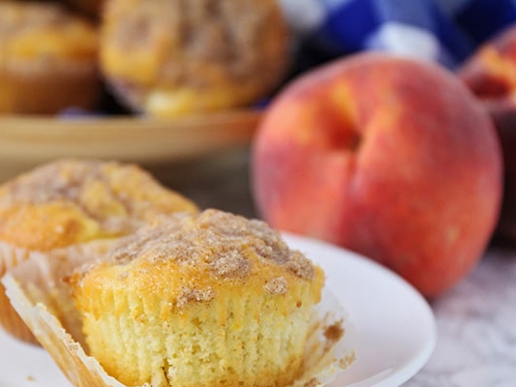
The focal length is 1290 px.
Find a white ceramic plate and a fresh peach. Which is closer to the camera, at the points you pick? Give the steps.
White ceramic plate: pixel (30, 385), depth ≈ 36.0 cm
Fresh peach: pixel (383, 165), depth ≈ 42.2 cm
Comparison: 36.0 < 42.2
Answer: white ceramic plate
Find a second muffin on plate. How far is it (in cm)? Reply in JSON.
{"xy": [61, 217], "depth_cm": 38.8}
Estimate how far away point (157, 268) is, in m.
0.333
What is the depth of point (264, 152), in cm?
46.4
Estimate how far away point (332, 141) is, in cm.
44.3
